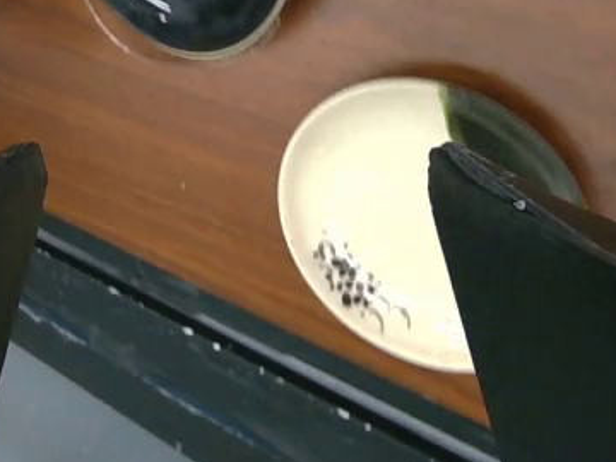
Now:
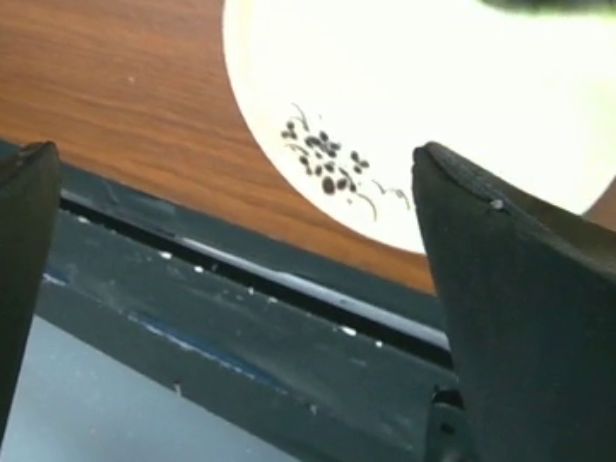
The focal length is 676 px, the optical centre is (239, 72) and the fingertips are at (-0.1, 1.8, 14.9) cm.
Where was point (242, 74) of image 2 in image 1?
[290, 204]
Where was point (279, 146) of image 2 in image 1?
[310, 262]
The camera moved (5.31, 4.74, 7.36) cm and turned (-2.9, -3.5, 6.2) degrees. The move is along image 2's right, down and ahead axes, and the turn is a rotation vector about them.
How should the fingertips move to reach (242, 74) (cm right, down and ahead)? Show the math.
In image 1: (290, 204)
Lens distortion: small
With the camera's turn undone = (290, 204) rotated by (2.9, 3.5, -6.2) degrees = (343, 161)
Shift in x = 343 - 242 = 101 px
Pixels from centre = 343 - 239 = 104 px
Depth = (focal length * move right - pixels from centre * move ahead) / shift = (676 * 5.31 - 104 * 7.36) / 101 = (3589.56 - 765.44) / 101 = 2824.12 / 101 = 28.0 cm
Right of the camera = (x - centre x) * depth / focal length = (242 - 239) * 28.0 / 676 = 0.1 cm
Down from the camera = (y - centre y) * depth / focal length = (74 - 72) * 28.0 / 676 = 0.1 cm
From the fingertips = (right, down, depth) - fingertips = (0.1, 0.1, 28.0) - (-0.1, 1.8, 14.9) = (0.2, -1.7, 13.1) cm
Is that point where the fingertips would close? no
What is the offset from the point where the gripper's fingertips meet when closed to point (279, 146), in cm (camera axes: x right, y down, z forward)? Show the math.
In image 1: (310, 262)
Lens distortion: small
With the camera's turn undone = (310, 262) rotated by (2.9, 3.5, -6.2) degrees = (369, 216)
Shift in x = 369 - 279 = 90 px
Pixels from centre = 369 - 239 = 130 px
Depth = (focal length * move right - pixels from centre * move ahead) / shift = (676 * 5.31 - 130 * 7.36) / 90 = (3589.56 - 956.8) / 90 = 2632.76 / 90 = 29.3 cm
Right of the camera = (x - centre x) * depth / focal length = (279 - 239) * 29.3 / 676 = 1.7 cm
Down from the camera = (y - centre y) * depth / focal length = (146 - 72) * 29.3 / 676 = 3.2 cm
From the fingertips = (right, down, depth) - fingertips = (1.7, 3.2, 29.3) - (-0.1, 1.8, 14.9) = (1.8, 1.4, 14.4) cm
Is that point where the fingertips would close? no
